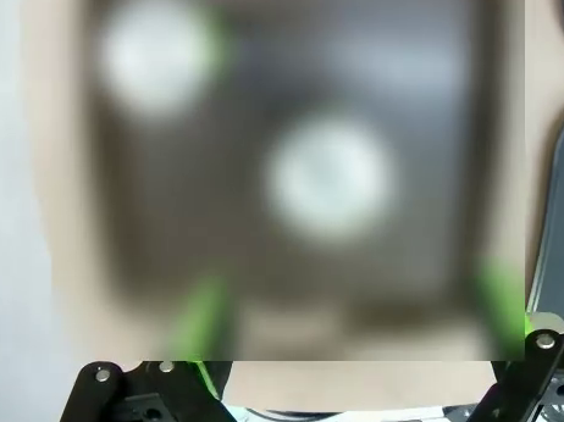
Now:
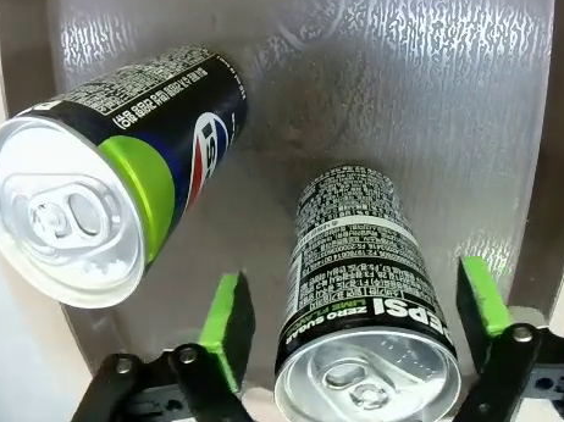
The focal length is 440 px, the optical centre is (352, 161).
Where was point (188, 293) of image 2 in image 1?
[200, 210]
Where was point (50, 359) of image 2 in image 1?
[66, 291]
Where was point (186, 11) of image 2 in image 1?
out of view
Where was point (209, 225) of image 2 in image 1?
[222, 148]
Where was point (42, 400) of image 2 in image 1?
[48, 344]
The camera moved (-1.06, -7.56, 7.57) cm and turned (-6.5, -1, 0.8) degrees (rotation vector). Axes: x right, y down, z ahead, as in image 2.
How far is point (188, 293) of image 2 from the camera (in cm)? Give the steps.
Match in image 1: (200, 210)
Lens distortion: too large to triangulate
Depth ~ 23.9 cm
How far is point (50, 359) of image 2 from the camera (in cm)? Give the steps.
Match in image 1: (66, 291)
Lens distortion: too large to triangulate
Depth ~ 26.8 cm
